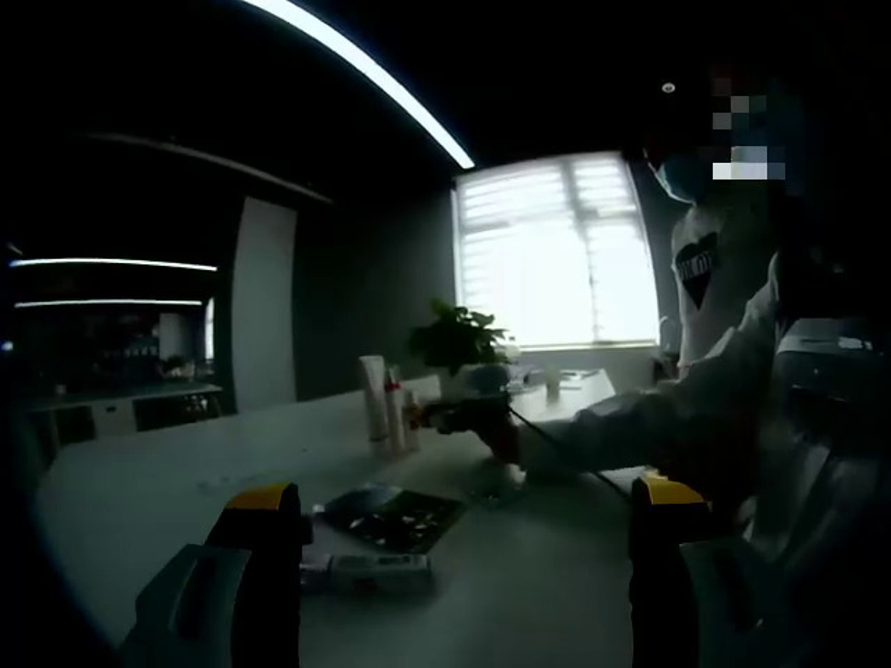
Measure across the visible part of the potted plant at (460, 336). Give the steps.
True size ≈ 30.3 cm
Opposite edges: (424, 364), (489, 315)
Size in the image = √((489 − 424)² + (364 − 315)²) = 81 px
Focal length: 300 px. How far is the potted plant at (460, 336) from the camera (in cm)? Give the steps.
Depth = focal length × true size ÷ size in the image = 300 × 30.3 ÷ 81 = 112.2 cm
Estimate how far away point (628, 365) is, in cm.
202.3
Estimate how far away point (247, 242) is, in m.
2.20
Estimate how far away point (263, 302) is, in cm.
247.5
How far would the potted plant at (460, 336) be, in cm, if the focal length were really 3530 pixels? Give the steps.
Depth = focal length × true size ÷ size in the image = 3530 × 30.3 ÷ 81 = 1320.5 cm
